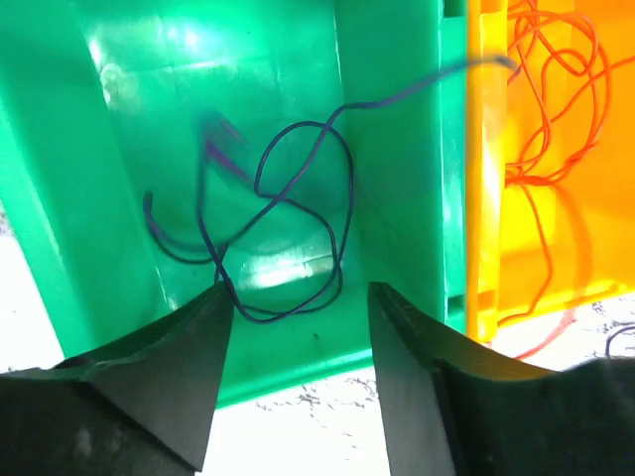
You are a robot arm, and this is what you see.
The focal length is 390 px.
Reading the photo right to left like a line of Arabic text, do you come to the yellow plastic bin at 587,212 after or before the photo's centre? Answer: Before.
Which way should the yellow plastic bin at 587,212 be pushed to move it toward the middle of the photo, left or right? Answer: Left.
